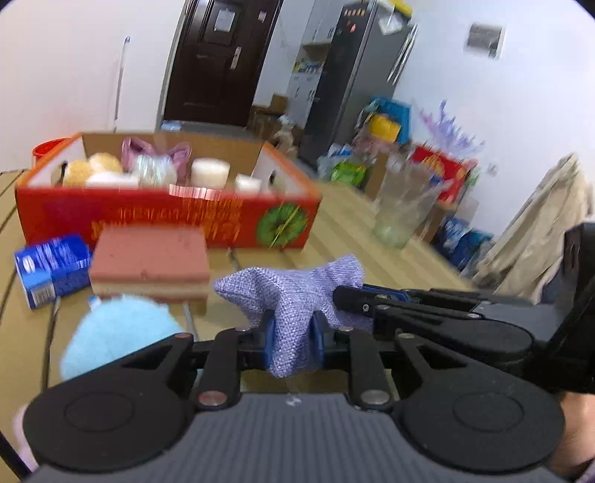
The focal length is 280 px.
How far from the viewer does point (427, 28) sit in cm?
174.1

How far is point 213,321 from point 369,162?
88.63 inches

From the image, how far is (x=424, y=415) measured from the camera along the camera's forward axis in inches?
2.08

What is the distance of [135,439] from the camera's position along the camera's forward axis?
44 millimetres

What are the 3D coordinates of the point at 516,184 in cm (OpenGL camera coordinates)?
(148.0, 43.7, -138.6)

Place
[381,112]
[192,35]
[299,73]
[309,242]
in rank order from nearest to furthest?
[309,242]
[381,112]
[192,35]
[299,73]

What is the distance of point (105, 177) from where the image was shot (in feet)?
0.83

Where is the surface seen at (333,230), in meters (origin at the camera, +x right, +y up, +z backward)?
(0.057, 0.029, -0.412)

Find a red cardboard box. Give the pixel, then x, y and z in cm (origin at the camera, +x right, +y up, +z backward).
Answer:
(167, 216), at (-11.9, 3.1, -24.0)

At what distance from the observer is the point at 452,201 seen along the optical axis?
4.986ft

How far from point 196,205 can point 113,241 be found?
0.278 ft

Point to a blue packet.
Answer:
(52, 268)

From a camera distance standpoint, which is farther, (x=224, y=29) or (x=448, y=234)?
(x=224, y=29)

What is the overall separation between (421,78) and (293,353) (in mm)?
2663

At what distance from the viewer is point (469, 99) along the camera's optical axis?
62.63 inches

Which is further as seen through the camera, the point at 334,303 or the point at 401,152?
the point at 401,152

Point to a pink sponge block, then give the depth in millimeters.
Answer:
(149,260), 199 millimeters

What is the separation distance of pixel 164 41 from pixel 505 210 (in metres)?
2.30

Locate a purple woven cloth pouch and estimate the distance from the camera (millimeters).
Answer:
(298, 294), 149 millimeters

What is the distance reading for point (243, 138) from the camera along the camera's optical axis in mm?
3137

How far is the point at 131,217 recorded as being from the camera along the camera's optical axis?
0.734 feet

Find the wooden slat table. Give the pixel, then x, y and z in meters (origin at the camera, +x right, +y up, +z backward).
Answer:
(342, 227), at (0.074, 0.034, -0.429)
